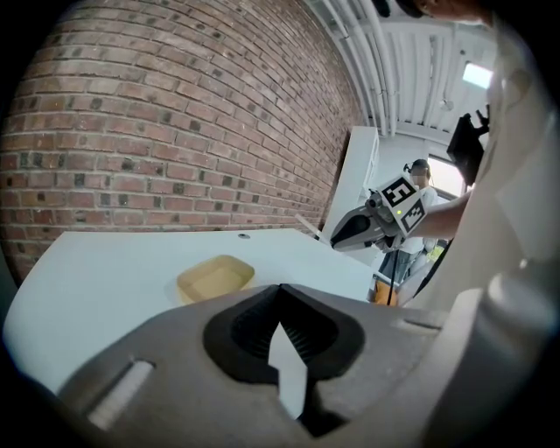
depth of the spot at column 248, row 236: 63.2 cm
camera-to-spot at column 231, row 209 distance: 61.4 cm
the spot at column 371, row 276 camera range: 53.5 cm
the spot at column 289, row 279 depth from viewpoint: 39.3 cm
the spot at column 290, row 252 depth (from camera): 59.3 cm
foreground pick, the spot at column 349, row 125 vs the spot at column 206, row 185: the spot at column 206, row 185
